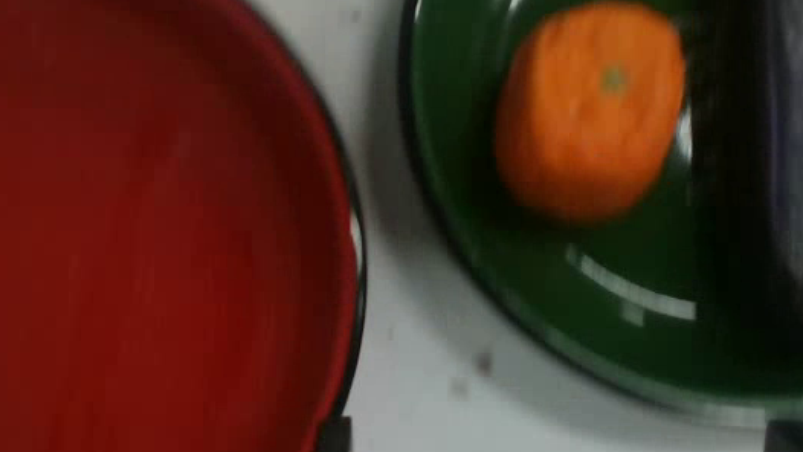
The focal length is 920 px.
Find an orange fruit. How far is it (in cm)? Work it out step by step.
Pixel: (585, 109)
Edge pixels: (557, 220), (618, 1)
Size in the image = sqrt((618 - 557)**2 + (220 - 1)**2) = 227 px
Actual size ~ 7.0 cm
Distance from the camera = focal length * actual size / size in the image = 920 * 7.0 / 227 = 28.4 cm
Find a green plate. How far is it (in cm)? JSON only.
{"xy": [477, 217], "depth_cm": 30.6}
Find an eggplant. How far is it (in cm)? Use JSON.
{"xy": [796, 142], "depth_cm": 28.7}
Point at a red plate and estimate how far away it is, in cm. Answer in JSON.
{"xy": [107, 297], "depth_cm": 31.6}
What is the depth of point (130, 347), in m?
0.31
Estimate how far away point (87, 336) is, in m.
0.31
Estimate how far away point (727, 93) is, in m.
0.31
